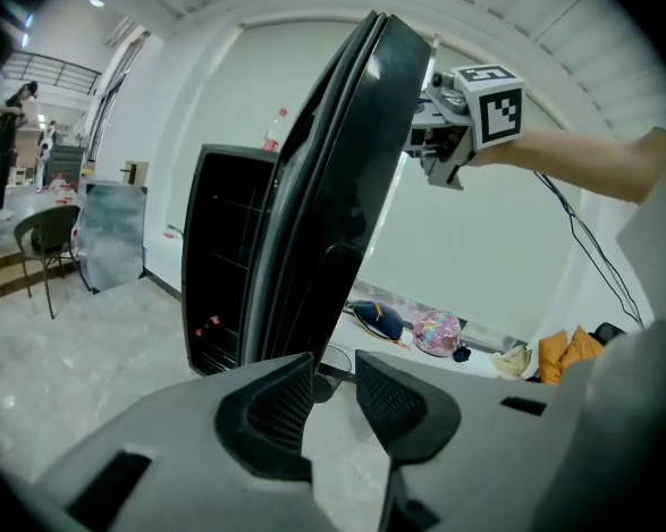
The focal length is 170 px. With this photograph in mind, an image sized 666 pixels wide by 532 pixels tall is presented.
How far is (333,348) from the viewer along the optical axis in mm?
922

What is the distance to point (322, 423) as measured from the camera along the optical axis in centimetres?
58.1

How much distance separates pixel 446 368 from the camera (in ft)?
2.850

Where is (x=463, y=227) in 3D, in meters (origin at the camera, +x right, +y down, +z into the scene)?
(0.799, -0.238, 0.898)

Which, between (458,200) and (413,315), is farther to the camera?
(413,315)

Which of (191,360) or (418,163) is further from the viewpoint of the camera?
(418,163)

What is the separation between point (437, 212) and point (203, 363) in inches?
60.78

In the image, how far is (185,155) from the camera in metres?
1.028

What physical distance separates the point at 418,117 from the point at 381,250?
906 mm

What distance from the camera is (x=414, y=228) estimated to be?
953mm

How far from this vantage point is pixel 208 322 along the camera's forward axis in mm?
700

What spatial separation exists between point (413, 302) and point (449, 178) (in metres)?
1.012

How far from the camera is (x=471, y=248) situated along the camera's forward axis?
0.917m

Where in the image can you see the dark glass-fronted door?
(347, 182)

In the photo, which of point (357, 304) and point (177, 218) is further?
point (177, 218)

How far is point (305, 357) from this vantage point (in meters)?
0.099

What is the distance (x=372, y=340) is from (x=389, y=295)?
0.323 metres

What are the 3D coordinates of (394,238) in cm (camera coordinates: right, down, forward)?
(36.5, -16.3, 98.7)
